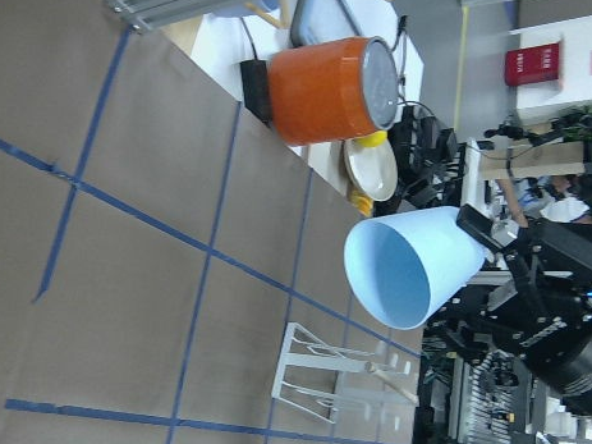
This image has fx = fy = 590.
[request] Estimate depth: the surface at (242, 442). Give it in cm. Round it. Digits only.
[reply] 90
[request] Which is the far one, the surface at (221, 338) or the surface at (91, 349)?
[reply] surface at (221, 338)
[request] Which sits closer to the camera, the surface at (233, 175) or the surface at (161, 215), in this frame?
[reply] surface at (161, 215)
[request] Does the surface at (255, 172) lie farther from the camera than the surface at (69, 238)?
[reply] yes
